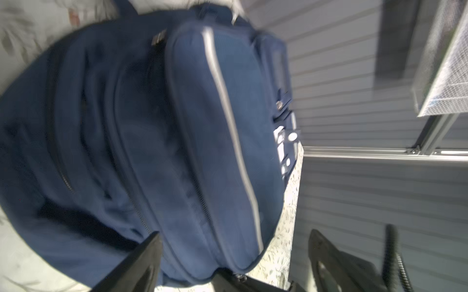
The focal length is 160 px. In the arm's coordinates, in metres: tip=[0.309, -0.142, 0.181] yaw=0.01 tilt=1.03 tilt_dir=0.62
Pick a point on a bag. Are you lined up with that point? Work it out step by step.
Bag: at (161, 79)
Going straight down, the gripper lands at: (163, 214)
Offset right in the image ≈ -0.002 m
Offset up in the image ≈ 0.106 m
Image right, in the arm's axes = (cos(yaw), sin(yaw)) = (cos(0.01), sin(0.01)) = (1.000, 0.010)
Image up, in the arm's axes = (-sin(yaw), cos(yaw)) = (-0.010, 1.000)
Move = offset right · image right + offset up · image up = -0.002 · (1.000, 0.010) + 0.106 · (-0.010, 1.000) = (-0.003, 0.106) m
Goal = tip + move = (0.309, -0.142) + (-0.003, 0.106) = (0.306, -0.036) m
Length of the move = √((-0.003)² + 0.106²) = 0.106 m
Lined up (within 0.02 m)? 0.106 ≥ 0.02, so no
